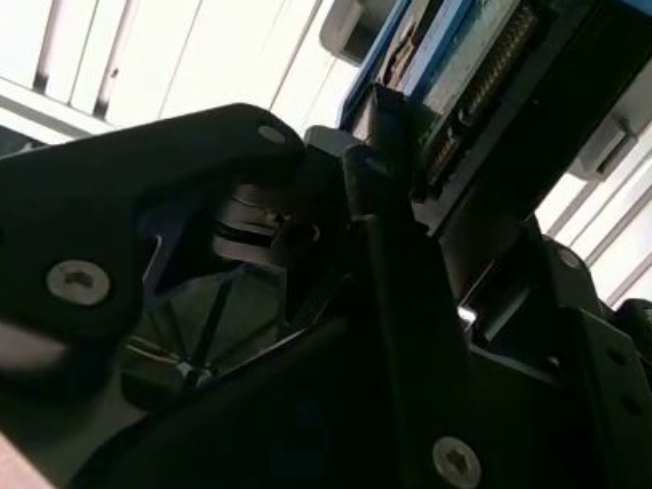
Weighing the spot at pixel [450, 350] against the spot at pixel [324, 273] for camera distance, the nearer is the spot at pixel [450, 350].
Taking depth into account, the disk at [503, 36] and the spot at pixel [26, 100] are 40.4 cm apart.
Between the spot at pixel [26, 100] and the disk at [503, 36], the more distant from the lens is the spot at pixel [26, 100].
